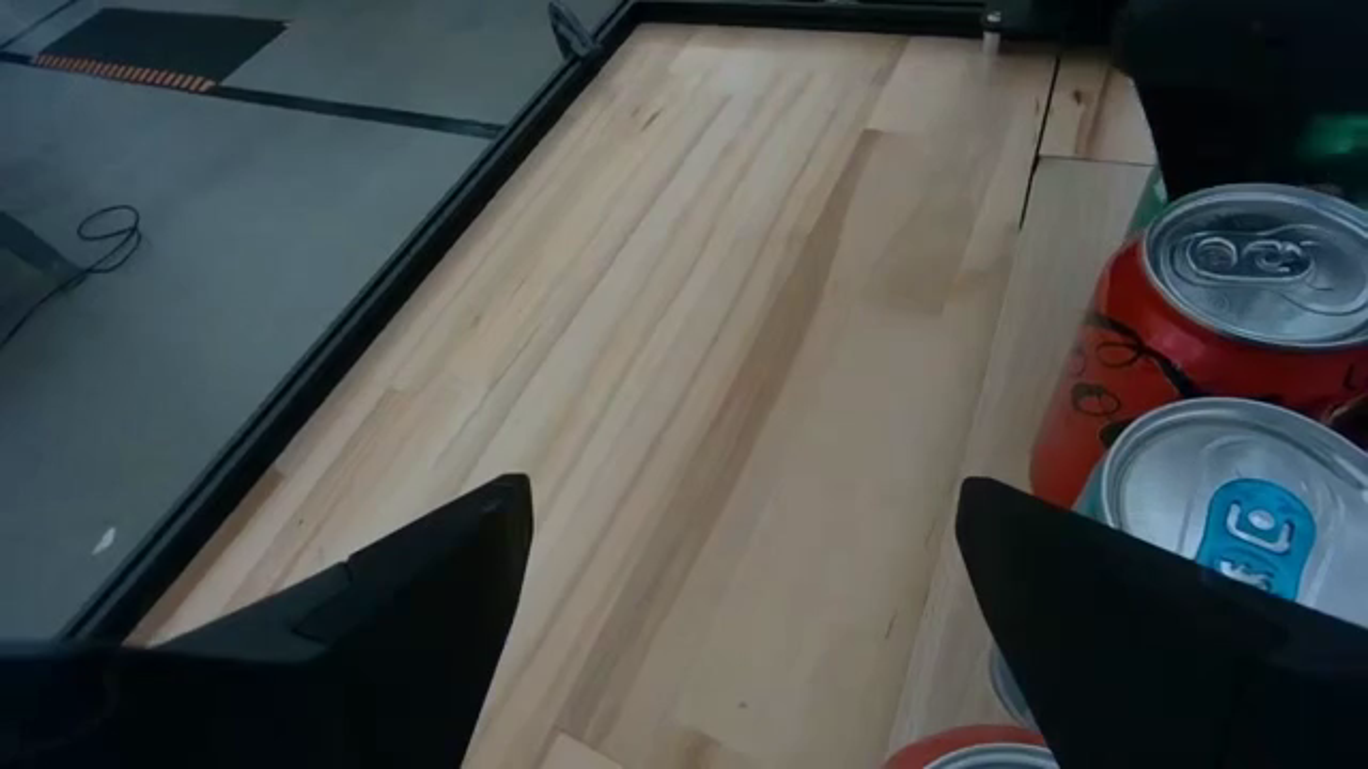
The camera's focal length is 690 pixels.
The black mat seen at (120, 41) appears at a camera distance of 124.5 inches.
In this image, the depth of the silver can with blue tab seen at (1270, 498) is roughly 5.0 inches.
